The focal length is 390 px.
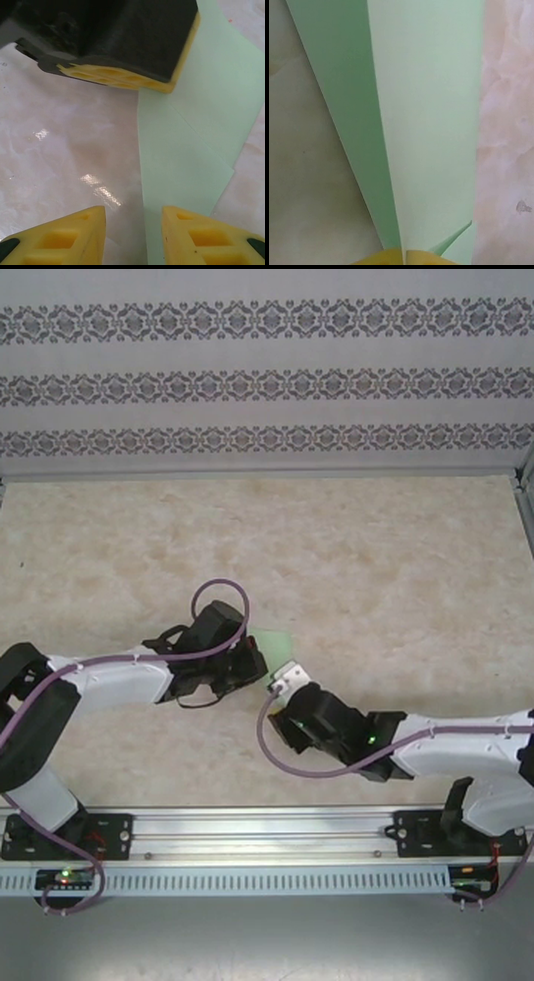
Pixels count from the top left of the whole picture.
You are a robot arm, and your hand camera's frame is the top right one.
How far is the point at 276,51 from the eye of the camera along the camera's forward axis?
101 mm

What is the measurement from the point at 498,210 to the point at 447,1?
96mm

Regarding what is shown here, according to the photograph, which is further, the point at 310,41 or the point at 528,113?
the point at 528,113

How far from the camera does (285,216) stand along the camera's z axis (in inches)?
4.40

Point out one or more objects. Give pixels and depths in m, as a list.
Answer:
- paper plane [410,86]: 0.130 m

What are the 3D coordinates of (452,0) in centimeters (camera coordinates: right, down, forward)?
(1.8, -4.6, 13.5)

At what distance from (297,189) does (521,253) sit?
133 millimetres

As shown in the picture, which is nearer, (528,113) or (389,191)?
(389,191)

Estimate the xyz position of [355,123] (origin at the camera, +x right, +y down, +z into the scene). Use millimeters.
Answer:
(-14, -3, 119)

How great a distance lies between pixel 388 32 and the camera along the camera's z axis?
0.395 ft

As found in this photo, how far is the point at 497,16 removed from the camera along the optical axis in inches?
5.95

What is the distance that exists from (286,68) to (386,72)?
3.2 centimetres

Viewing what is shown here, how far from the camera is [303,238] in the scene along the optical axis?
117 millimetres

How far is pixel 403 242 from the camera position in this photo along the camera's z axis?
14.2 centimetres

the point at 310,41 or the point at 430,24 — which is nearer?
the point at 310,41

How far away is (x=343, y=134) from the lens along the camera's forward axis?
0.118 meters

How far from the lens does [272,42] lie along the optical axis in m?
0.100

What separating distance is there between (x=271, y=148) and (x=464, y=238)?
95 mm
